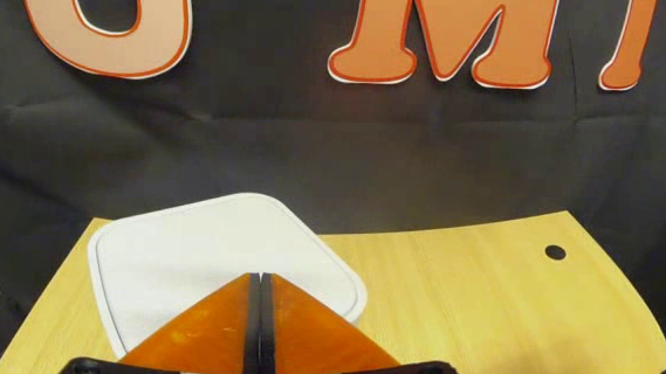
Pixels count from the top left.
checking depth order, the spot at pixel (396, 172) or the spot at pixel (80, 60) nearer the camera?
The spot at pixel (80, 60), by the look of it.
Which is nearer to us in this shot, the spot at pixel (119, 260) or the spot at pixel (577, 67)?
The spot at pixel (119, 260) is in front.
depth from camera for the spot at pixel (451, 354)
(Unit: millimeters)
It's roughly 585 millimetres from the lens.
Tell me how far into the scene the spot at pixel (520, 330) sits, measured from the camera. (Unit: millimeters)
Somewhere near 618 millimetres.
